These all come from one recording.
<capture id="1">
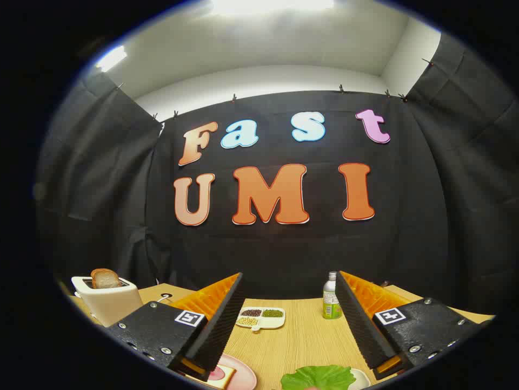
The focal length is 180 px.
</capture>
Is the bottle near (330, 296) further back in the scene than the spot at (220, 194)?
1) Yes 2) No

2

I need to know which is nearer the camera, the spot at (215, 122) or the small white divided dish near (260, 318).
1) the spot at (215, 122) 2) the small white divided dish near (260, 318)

2

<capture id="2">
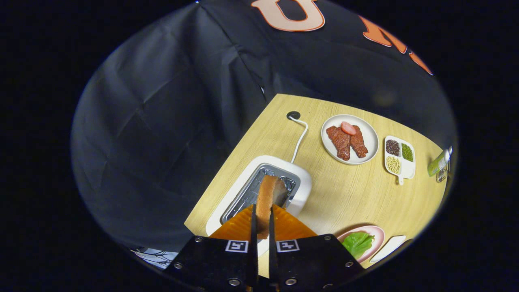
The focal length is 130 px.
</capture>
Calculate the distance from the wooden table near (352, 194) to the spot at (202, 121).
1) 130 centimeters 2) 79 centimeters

2

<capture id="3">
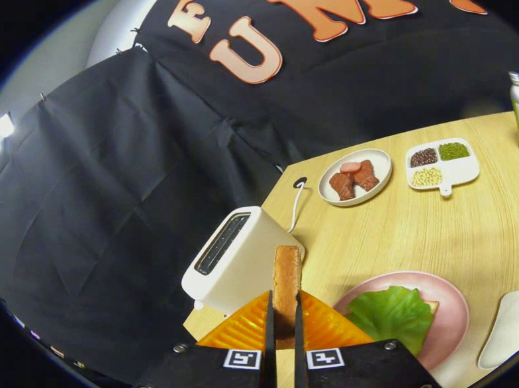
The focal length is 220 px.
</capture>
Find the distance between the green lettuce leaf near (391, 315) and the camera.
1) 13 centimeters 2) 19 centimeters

2

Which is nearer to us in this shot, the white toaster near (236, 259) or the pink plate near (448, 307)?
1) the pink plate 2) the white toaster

1

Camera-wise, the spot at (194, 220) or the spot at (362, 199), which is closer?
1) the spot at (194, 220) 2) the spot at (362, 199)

2

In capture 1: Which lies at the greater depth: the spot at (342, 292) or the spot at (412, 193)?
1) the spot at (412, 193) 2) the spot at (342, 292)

1

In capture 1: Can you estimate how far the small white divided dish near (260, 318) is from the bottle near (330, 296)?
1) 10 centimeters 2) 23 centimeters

2

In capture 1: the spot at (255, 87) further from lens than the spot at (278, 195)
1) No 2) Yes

2

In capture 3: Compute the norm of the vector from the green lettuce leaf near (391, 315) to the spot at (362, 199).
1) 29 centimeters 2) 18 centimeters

1

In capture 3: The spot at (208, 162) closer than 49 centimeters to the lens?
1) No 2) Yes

1

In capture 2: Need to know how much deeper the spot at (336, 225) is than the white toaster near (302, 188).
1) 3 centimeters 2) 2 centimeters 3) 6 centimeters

3

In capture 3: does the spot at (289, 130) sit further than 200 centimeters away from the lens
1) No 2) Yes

1

